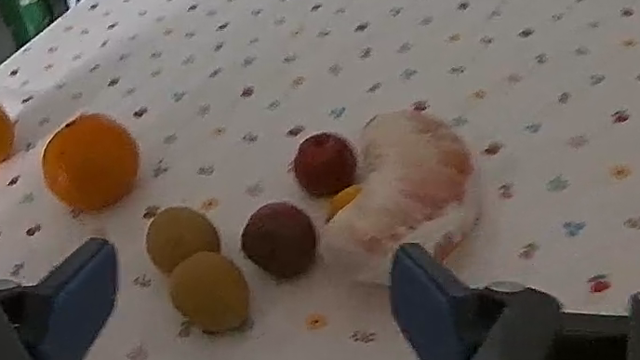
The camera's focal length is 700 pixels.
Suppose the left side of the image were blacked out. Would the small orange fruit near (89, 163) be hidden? yes
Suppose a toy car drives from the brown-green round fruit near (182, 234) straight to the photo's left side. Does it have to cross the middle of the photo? no
